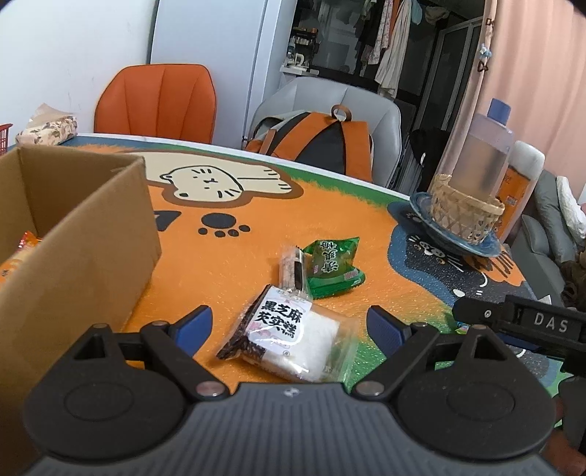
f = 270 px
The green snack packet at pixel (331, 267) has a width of 38 mm.
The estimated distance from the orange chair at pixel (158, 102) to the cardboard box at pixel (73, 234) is 1011 mm.
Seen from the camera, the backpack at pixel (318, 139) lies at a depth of 689 mm.
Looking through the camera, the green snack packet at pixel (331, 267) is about 215 mm away.
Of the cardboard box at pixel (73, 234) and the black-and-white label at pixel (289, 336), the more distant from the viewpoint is the black-and-white label.
